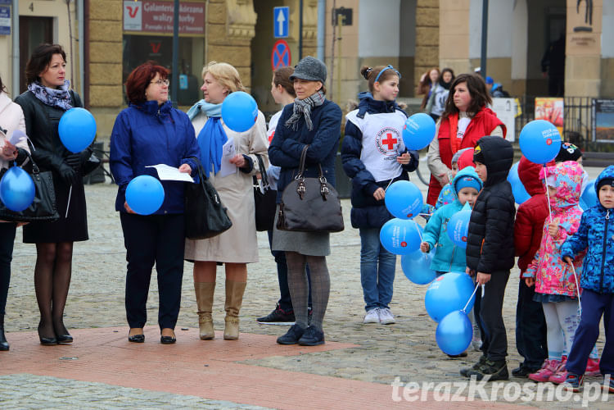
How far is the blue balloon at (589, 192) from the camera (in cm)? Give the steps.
Opposite edges: (588, 181), (588, 208)
Physical size ~ 18.8 cm
Apparent size = 208 - 181 = 27 px
Focal length ~ 1880 px
Distance = focal length * physical size / apparent size = 1880 * 18.8 / 27 = 1309.0 cm
